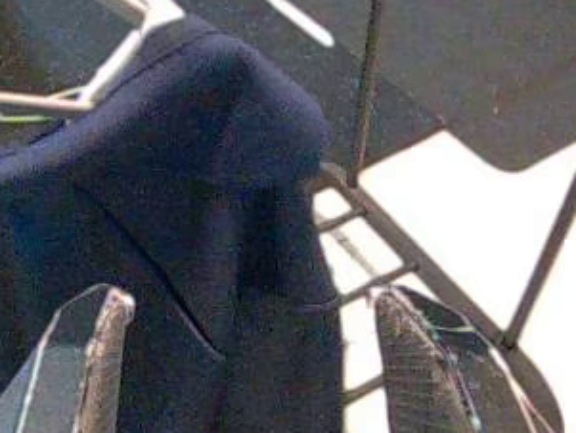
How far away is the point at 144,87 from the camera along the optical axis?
0.759ft

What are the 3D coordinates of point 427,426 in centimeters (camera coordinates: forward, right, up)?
(9.3, 1.6, -2.4)

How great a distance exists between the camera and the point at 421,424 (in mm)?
95

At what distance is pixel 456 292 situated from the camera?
0.98 meters

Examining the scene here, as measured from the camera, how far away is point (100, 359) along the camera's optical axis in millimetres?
89

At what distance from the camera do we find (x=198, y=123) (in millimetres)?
244

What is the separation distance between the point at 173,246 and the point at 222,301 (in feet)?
0.12

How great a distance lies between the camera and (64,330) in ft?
0.30

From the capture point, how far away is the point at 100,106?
23.7 centimetres

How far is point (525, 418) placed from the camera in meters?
0.08

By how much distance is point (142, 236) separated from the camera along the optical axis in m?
0.28

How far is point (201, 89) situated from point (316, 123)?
0.04 m

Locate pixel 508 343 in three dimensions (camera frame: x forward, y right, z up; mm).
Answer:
(929, 251, -146)

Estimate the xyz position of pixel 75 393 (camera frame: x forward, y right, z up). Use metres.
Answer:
(0.081, -0.022, -0.019)
